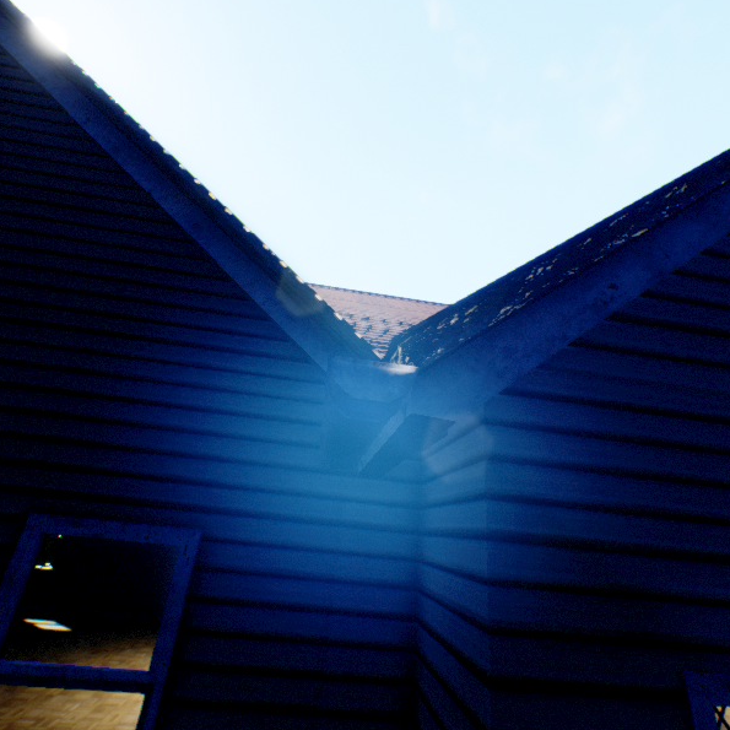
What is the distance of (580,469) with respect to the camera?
1.84 m

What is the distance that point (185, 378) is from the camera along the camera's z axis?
2.94 metres

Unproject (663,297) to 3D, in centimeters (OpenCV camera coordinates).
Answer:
(176, -40, 229)

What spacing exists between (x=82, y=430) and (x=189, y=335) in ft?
3.11

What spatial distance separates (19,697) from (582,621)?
8202 millimetres

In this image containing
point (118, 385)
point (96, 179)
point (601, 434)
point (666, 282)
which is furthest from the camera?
point (96, 179)

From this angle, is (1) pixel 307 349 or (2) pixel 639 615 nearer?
(2) pixel 639 615

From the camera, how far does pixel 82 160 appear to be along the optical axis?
3577mm

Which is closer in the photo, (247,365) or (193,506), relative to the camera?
(193,506)

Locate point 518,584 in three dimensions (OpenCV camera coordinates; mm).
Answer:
(628, 899, 1621)

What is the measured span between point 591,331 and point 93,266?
12.0 feet

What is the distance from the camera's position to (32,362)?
2.85 m

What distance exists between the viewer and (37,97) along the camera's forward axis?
3.79m

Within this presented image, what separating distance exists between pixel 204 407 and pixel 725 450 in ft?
10.2

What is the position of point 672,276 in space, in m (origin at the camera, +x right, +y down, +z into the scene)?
(1.88, -0.54, 2.37)

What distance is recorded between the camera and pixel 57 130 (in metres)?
3.67

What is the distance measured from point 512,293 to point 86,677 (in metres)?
2.97

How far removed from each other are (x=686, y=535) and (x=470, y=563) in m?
0.99

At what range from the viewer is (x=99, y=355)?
2.93m

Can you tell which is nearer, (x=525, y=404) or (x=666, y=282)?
(x=525, y=404)

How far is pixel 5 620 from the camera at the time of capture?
2263mm

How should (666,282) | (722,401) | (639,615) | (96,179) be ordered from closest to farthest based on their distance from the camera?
(639,615) → (722,401) → (666,282) → (96,179)

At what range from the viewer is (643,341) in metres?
2.16
